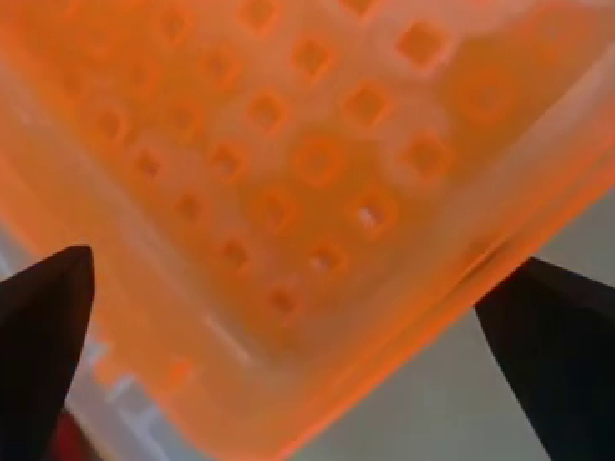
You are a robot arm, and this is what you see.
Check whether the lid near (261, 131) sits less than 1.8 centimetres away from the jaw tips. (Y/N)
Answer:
N.
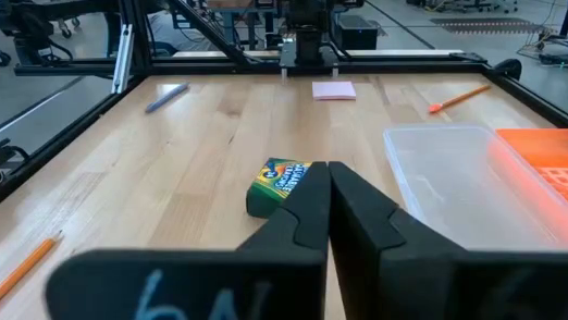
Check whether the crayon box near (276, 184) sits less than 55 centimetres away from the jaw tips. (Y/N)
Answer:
Y.
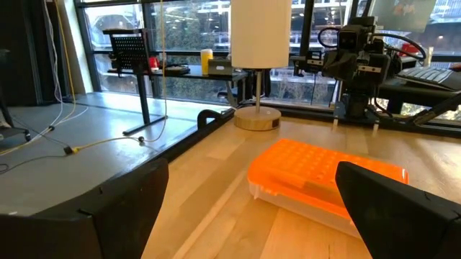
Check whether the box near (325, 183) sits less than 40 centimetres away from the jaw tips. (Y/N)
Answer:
Y.
